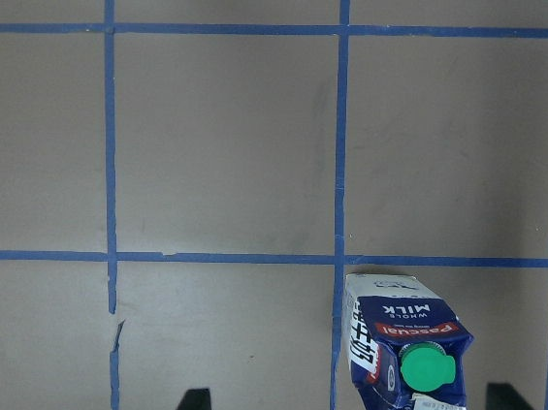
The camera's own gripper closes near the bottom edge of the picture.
The left/right displacement of the green cap at (428, 368) relative to the tool tip is 2.5 inches right.
In this image, the depth of the green cap at (428, 368) is roughly 11.7 inches.
